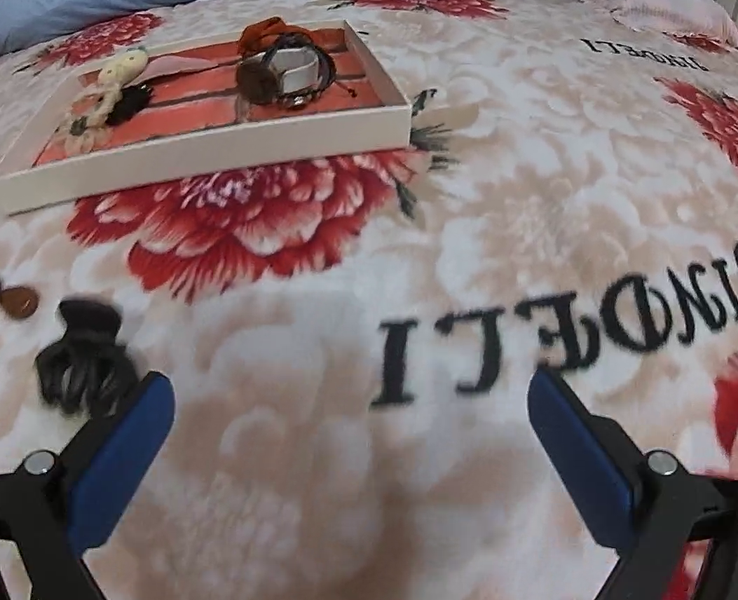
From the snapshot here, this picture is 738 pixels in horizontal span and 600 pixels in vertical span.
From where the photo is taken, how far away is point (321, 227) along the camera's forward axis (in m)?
0.252

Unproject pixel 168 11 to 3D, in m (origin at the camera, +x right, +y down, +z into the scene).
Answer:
(-0.379, -0.534, 0.615)

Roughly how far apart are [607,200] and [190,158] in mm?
290

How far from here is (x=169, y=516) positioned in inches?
5.57

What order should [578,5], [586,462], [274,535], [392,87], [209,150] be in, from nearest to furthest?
[586,462] → [274,535] → [209,150] → [392,87] → [578,5]

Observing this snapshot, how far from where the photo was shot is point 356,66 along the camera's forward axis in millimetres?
394

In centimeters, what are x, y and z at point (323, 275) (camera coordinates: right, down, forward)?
(-2.4, -1.3, 22.9)

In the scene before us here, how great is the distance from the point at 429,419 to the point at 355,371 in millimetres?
40

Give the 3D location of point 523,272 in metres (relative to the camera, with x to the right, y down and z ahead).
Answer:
(0.085, -0.014, 0.228)

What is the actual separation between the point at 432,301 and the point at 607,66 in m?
0.445

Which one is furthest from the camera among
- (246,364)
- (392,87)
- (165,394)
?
(392,87)

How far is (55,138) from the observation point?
12.50 inches

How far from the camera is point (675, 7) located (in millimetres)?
590

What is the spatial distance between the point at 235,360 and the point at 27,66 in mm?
755

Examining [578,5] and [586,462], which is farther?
[578,5]

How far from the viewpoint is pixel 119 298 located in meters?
0.213

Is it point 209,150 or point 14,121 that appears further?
point 14,121

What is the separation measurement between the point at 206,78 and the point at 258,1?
13.72 inches

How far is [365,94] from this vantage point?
35.2 centimetres

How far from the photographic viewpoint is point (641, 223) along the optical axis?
0.247 metres

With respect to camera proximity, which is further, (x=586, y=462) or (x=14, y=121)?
(x=14, y=121)

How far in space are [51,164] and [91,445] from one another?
0.858 ft

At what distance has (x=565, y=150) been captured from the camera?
0.299m
